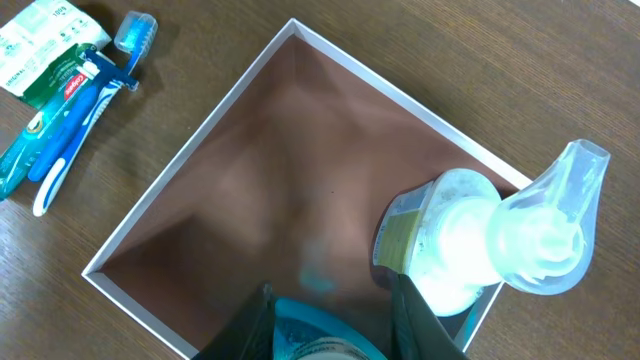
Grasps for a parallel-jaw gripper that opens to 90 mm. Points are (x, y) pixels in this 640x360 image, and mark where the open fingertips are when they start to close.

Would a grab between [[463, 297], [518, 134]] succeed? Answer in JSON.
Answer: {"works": true}

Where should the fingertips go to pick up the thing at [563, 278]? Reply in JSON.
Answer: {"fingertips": [[476, 318], [549, 134]]}

